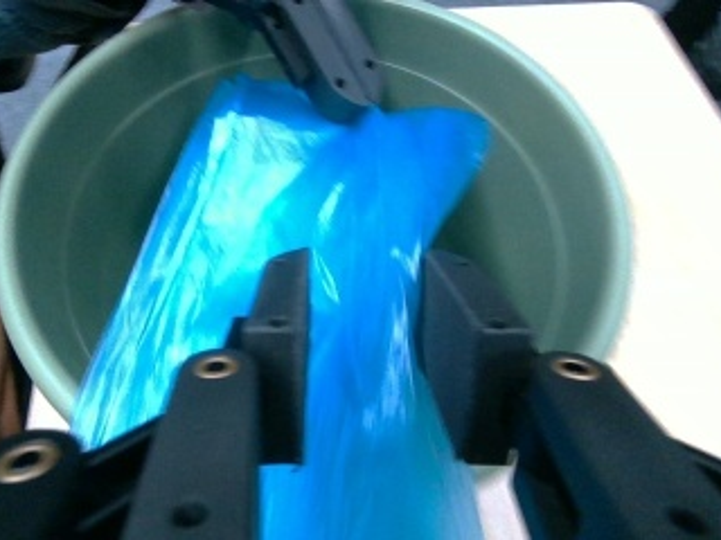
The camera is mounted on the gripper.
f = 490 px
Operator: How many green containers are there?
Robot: There is one green container.
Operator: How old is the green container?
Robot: Can't tell from the photo.
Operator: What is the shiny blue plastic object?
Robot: Bag
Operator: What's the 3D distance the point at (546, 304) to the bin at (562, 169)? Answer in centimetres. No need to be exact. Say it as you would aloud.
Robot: Five centimetres
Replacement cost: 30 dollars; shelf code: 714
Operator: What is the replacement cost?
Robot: The replacement cost is 30 dollars.
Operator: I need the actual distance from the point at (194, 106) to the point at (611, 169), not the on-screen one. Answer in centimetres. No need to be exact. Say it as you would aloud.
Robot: Eighteen centimetres
